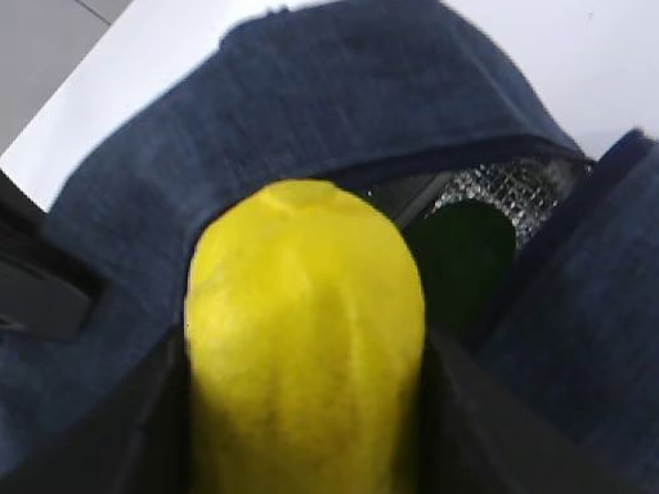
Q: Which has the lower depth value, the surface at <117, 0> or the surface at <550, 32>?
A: surface at <550, 32>
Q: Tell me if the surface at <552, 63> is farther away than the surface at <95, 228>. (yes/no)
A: yes
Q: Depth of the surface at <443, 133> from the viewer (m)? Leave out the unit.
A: 0.136
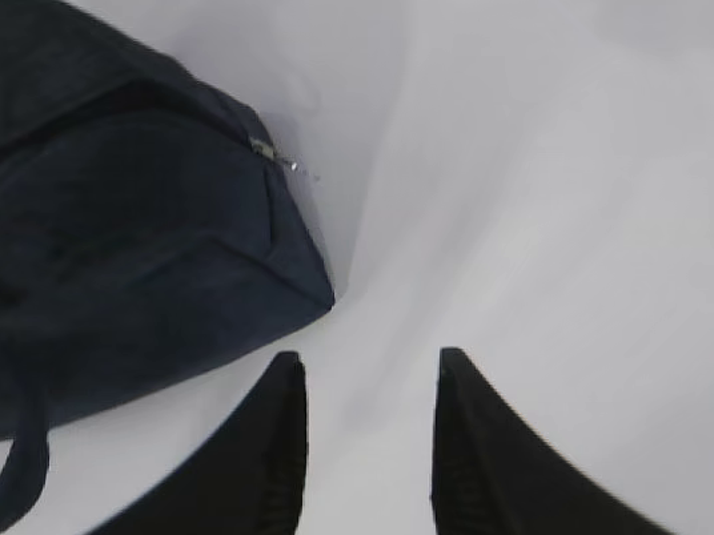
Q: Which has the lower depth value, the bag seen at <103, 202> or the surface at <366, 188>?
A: bag seen at <103, 202>
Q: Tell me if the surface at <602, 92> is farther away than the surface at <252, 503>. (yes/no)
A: yes
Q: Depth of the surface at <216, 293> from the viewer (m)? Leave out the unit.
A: 0.283
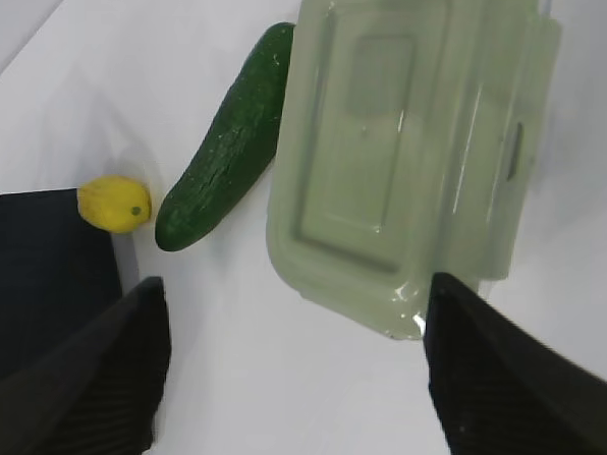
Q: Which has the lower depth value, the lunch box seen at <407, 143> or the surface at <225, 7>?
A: lunch box seen at <407, 143>
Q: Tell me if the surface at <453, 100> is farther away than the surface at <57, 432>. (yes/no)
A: yes
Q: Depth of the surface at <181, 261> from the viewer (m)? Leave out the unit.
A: 0.385
